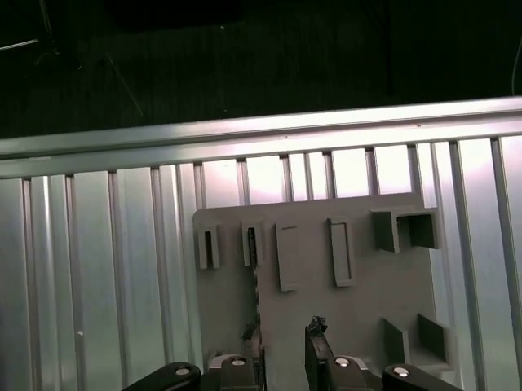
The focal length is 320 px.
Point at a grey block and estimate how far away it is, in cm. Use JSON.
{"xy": [318, 242], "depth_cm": 28.7}
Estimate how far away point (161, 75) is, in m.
1.11
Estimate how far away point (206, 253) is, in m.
0.27
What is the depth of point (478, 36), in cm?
113.6
